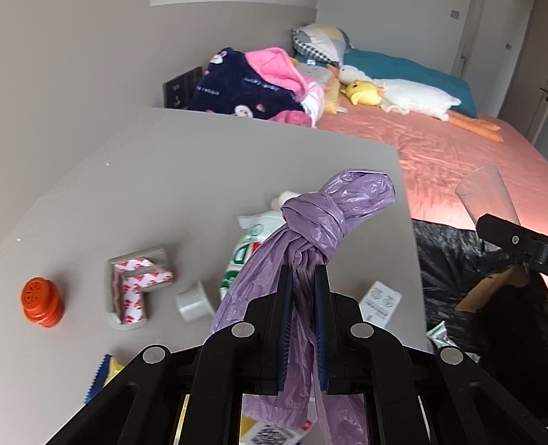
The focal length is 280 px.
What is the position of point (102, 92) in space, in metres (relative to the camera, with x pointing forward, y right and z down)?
(0.373, -0.290, -0.207)

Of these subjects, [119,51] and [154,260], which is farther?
[119,51]

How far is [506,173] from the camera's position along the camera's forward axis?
1.028 m

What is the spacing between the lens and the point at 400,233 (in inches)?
12.01

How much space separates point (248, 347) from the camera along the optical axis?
75 mm

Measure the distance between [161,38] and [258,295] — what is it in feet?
1.887

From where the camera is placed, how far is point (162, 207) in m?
0.310

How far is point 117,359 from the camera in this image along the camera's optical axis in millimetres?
181

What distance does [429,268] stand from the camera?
491 mm

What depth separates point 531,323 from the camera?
329 mm

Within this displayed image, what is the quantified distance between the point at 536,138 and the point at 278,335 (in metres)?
3.048

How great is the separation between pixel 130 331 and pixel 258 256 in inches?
5.98

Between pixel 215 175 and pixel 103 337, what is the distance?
23.8cm

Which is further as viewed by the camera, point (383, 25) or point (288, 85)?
point (383, 25)

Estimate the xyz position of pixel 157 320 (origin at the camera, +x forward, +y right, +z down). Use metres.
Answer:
(0.212, -0.097, 0.080)

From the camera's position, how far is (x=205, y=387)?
58mm

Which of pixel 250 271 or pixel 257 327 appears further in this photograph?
pixel 250 271
